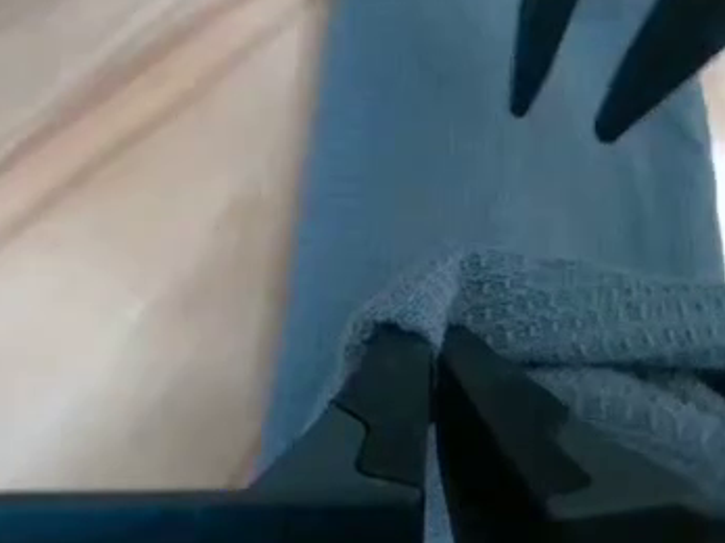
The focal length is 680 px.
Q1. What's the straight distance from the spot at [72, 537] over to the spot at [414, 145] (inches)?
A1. roughly 7.4 inches

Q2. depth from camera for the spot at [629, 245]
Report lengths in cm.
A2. It's roughly 25.3 centimeters from the lens.

